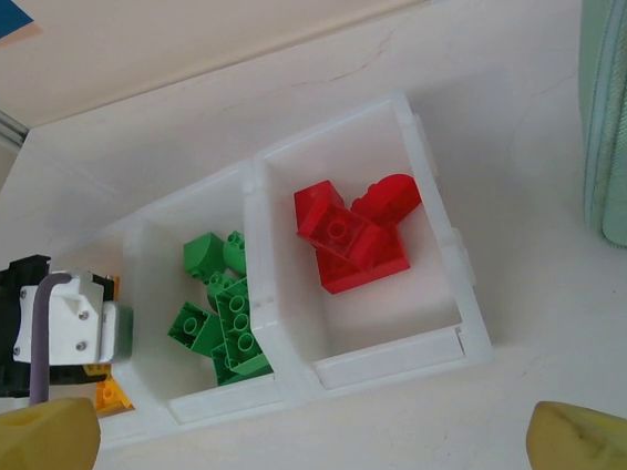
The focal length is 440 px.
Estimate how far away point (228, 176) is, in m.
0.338
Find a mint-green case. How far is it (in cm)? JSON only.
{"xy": [625, 123], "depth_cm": 16.3}
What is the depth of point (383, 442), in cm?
28.3
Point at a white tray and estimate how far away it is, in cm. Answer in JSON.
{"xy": [398, 371], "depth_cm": 26.0}
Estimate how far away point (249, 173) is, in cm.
32.7
